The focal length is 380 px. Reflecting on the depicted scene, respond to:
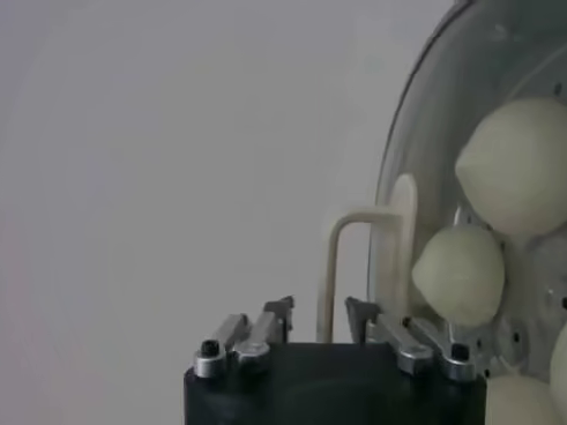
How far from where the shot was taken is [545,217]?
173mm

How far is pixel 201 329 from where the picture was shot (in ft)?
1.709

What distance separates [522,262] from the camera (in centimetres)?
22.5

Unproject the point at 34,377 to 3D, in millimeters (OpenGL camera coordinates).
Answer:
(-333, -220, -528)

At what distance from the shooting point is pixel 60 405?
52.9 centimetres

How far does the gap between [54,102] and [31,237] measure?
0.584 ft

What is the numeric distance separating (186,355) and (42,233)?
0.247m

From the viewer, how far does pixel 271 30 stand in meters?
0.507

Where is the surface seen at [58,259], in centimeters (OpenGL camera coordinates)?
(-29.5, -6.1, -51.7)

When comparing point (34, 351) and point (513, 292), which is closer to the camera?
point (513, 292)

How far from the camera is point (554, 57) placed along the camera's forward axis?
202mm

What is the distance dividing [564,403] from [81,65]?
0.581 metres

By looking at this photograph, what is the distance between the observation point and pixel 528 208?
173 mm

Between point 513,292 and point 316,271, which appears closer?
point 513,292

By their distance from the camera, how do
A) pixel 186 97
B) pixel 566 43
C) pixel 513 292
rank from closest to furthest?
pixel 566 43, pixel 513 292, pixel 186 97

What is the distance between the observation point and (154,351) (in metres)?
0.522

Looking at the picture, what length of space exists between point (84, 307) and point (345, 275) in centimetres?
35.2

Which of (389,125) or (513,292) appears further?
(389,125)

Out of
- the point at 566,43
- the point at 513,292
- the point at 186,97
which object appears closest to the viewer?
the point at 566,43

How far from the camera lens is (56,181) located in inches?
20.20

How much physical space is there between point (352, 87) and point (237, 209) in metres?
0.228

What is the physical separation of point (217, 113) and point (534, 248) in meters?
0.406

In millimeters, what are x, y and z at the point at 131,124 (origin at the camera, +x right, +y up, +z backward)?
(-198, 115, -509)
